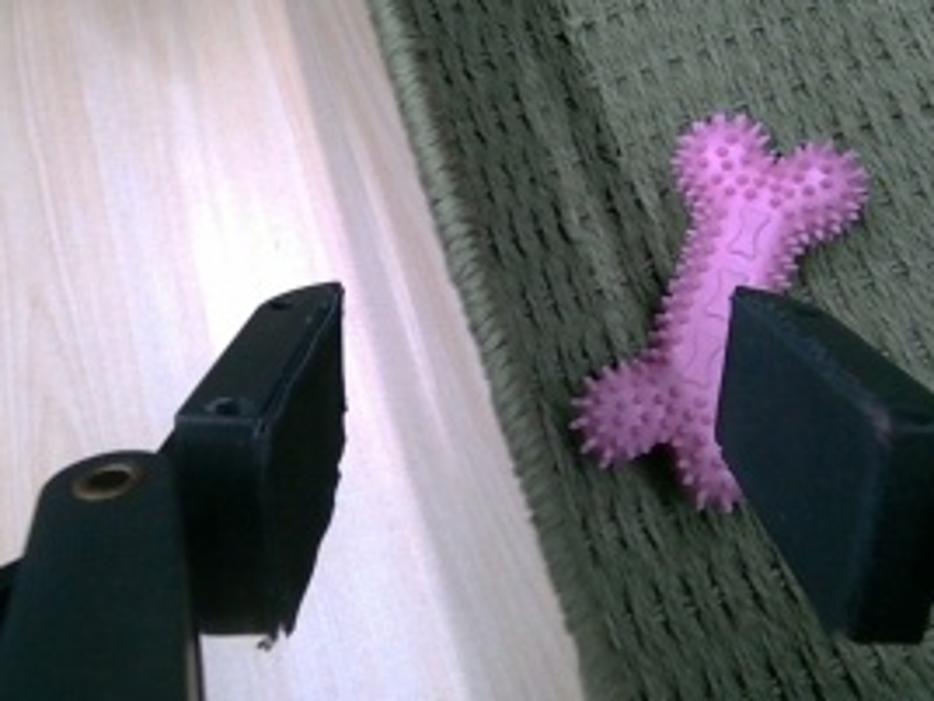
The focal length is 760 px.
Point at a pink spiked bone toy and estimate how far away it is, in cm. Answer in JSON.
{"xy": [771, 204], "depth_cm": 22.5}
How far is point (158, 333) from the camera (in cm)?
28.5
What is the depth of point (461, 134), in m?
0.277
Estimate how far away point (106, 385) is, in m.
0.284
